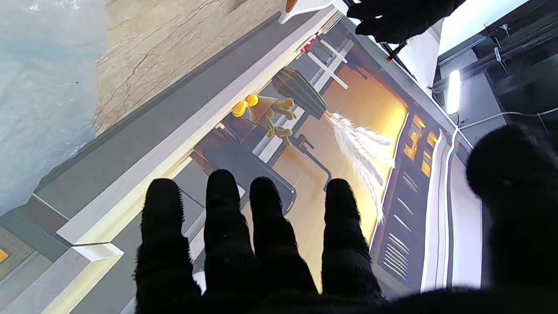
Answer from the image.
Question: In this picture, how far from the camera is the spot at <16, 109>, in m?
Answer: ~0.227 metres

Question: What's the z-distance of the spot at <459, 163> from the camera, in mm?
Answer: ~1175 millimetres

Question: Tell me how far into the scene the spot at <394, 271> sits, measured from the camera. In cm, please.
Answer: ~69.8 centimetres

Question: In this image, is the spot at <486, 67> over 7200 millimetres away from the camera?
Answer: nope

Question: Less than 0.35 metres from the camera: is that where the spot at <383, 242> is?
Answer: nope

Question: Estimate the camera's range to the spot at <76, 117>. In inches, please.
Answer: ~12.7 inches

